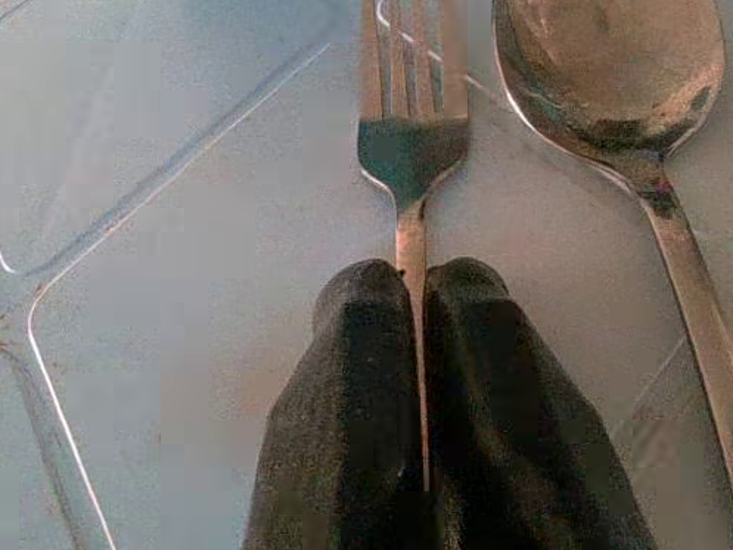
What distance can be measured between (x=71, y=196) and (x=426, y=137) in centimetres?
7.8

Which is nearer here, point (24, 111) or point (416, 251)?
point (416, 251)

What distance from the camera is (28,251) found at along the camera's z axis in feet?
0.40

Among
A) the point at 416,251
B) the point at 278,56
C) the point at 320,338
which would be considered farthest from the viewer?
the point at 278,56

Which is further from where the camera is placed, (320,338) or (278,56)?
(278,56)

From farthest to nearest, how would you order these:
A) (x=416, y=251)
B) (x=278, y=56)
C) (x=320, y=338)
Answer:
1. (x=278, y=56)
2. (x=416, y=251)
3. (x=320, y=338)

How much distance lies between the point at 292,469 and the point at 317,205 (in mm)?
61

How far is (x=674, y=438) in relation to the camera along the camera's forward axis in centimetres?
8.5

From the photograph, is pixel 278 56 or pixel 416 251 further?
pixel 278 56

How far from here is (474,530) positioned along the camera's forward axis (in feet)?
0.22

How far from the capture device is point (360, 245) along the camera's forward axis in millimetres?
106

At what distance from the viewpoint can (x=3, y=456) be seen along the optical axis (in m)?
0.10

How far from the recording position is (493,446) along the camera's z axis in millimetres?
64

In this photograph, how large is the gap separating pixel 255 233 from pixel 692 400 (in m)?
0.08

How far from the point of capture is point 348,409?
6.4 centimetres

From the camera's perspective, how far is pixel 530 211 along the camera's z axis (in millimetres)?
103

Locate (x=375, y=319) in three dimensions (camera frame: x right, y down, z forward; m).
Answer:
(0.001, 0.006, 0.081)

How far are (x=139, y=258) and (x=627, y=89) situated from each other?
9.5 cm

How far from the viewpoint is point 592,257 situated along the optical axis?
0.10 m

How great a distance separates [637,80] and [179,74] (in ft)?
0.33

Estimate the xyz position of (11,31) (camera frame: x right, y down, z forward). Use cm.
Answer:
(-10.2, -7.0, 16.3)

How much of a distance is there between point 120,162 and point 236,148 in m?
0.03

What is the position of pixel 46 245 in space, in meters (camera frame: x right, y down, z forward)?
(-0.067, -0.006, 0.121)
